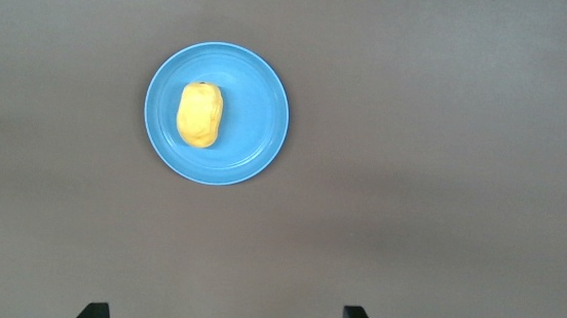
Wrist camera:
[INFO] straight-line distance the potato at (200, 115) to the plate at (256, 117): 87 mm
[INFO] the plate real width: 200 mm
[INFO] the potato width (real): 56 mm
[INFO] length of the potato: 86 mm
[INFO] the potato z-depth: 518 mm
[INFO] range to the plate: 567 mm
